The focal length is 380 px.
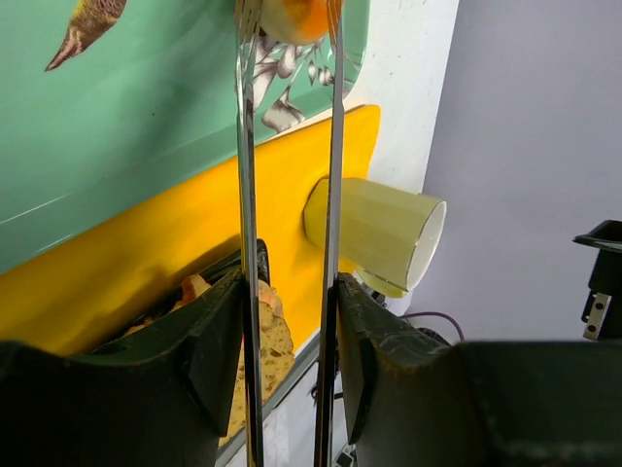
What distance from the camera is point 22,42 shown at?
0.140 m

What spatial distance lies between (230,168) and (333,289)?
0.456 feet

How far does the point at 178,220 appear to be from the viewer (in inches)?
8.89

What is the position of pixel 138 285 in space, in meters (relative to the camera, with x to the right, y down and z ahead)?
(-0.095, 0.028, 0.218)

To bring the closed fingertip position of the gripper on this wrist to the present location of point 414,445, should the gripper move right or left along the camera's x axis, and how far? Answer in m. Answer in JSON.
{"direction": "right", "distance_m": 0.022}

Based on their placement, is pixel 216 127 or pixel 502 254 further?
pixel 502 254

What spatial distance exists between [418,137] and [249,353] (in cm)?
49.5

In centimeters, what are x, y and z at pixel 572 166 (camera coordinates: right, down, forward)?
(41.2, -10.7, 57.7)

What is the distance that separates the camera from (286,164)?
29.7cm

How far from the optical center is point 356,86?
1.169 ft

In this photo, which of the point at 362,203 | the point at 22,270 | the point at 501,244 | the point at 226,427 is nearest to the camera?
the point at 226,427

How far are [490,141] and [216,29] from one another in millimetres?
536

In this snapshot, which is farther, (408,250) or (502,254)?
(502,254)

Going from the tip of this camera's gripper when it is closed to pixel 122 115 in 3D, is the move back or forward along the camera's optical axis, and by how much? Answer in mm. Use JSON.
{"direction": "forward", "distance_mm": 32}

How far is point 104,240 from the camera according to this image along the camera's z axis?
191 mm

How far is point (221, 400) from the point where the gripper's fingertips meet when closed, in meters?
0.050

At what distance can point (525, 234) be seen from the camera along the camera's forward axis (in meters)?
0.668

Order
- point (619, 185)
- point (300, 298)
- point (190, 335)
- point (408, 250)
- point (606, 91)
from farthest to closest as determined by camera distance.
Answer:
1. point (619, 185)
2. point (606, 91)
3. point (300, 298)
4. point (408, 250)
5. point (190, 335)

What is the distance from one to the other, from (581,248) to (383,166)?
0.400m

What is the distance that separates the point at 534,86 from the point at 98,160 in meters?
0.588

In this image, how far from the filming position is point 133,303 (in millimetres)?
219

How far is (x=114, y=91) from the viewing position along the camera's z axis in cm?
17.4

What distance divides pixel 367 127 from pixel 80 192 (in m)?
0.276

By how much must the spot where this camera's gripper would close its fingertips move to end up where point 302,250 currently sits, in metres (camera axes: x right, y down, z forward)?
(0.004, -0.004, 0.225)

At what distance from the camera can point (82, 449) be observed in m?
0.052

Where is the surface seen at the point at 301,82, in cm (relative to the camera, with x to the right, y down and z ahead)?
(-0.1, -11.6, 28.5)

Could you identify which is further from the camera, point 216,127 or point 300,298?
point 300,298
